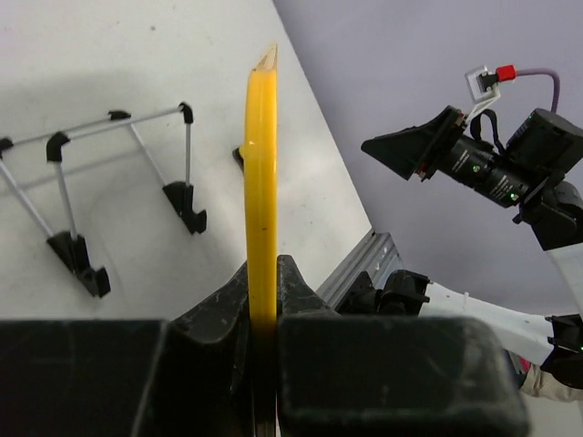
point (318, 311) or point (354, 302) nearer to camera
Use a full sentence.
=> Between point (354, 302) and point (318, 311), the nearer to the camera turns out to be point (318, 311).
distance camera point (180, 191)
Use a full sentence.
=> Point (180, 191) is at a depth of 44.5 cm.
Camera distance of point (444, 177)? Use a full sentence.
=> Point (444, 177) has a depth from the camera of 80.2 cm.
Find the depth of point (477, 234). Use a full sentence.
=> From the viewpoint of this photo, point (477, 234) is 81.6 cm away.
